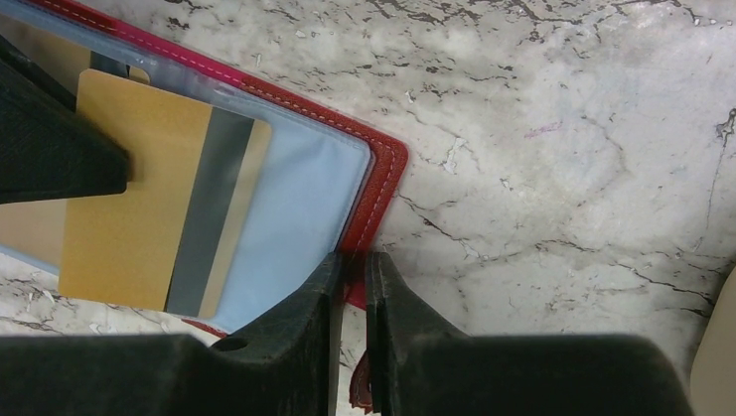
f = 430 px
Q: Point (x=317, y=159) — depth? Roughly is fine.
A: 139 millimeters.
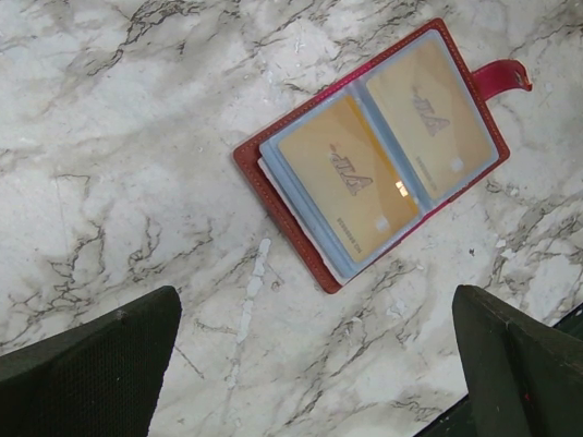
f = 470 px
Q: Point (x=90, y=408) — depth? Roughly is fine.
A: 97 millimeters.
